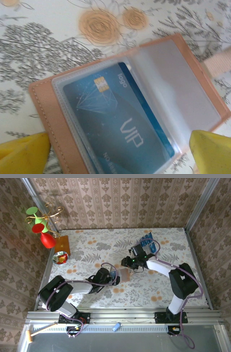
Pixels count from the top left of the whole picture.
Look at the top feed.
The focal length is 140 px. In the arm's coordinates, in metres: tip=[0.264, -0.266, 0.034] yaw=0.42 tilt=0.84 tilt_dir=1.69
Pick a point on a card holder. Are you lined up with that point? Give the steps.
Card holder: at (45, 105)
Where the gripper would land if lowered straight down: (116, 138)
Gap right in the picture ≈ -0.051 m
Gap up in the picture ≈ 0.023 m
Picture right, in the arm's axes = (cos(yaw), sin(yaw)) = (cos(0.42), sin(0.42)) = (0.913, 0.408)
Picture up, in the arm's axes = (-sin(yaw), cos(yaw)) = (-0.408, 0.913)
Move = gap right × picture right + gap up × picture up = -0.051 × (0.913, 0.408) + 0.023 × (-0.408, 0.913) = (-0.056, 0.000) m
New position = tip + move = (0.264, -0.266) + (-0.056, 0.000) = (0.208, -0.266) m
Length of the move = √((-0.056)² + 0.000²) = 0.056 m
Lined up (within 0.02 m)? 0.056 ≥ 0.02, so no
